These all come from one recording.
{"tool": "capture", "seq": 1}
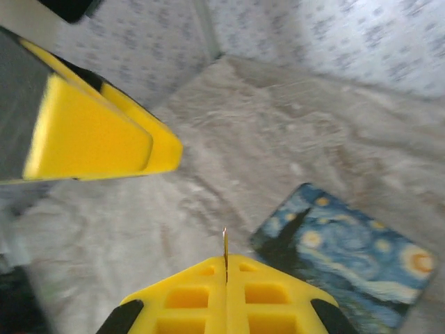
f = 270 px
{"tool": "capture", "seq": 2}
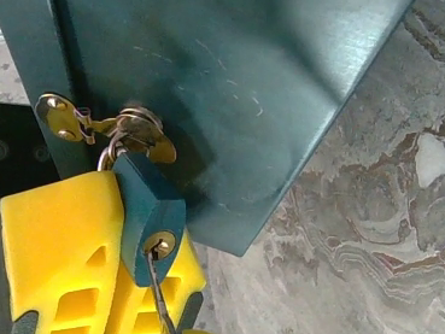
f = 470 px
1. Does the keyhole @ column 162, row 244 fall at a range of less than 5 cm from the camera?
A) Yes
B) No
B
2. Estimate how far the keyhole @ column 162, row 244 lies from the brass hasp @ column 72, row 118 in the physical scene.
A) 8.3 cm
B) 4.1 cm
B
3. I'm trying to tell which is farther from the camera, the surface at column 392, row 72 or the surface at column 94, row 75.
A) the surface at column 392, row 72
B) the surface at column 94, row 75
A
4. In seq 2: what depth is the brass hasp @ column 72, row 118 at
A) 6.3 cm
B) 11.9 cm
B
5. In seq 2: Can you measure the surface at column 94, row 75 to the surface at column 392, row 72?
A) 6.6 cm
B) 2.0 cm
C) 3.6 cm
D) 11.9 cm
D
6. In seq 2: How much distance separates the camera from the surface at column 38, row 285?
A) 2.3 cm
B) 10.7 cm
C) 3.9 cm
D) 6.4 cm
B
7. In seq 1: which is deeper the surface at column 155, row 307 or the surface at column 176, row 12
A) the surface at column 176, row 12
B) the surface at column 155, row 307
A
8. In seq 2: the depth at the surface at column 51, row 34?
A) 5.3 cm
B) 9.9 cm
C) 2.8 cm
B
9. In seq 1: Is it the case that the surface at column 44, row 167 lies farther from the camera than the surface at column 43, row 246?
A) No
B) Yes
A
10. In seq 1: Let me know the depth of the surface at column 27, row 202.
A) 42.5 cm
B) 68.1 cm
B
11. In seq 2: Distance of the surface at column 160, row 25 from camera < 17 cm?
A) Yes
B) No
A
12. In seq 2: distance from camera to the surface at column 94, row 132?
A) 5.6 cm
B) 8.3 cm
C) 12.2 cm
C
